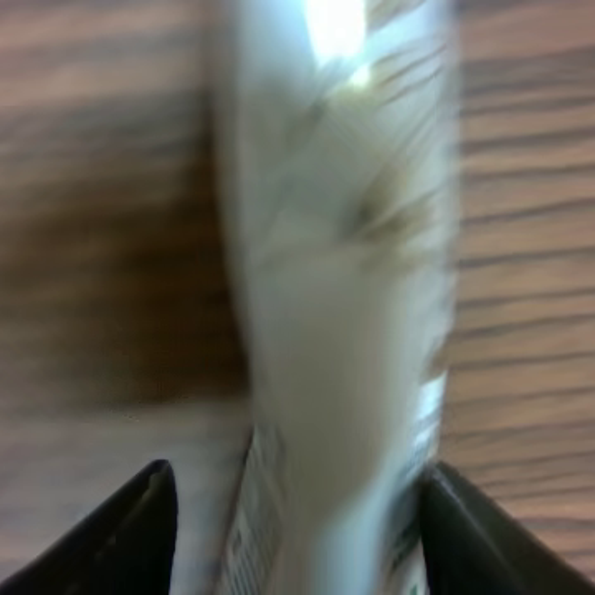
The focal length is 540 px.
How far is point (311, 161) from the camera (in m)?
0.102
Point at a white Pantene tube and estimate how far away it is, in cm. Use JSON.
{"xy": [339, 65], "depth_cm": 10.0}
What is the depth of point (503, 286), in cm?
12.4
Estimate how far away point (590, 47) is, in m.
0.120
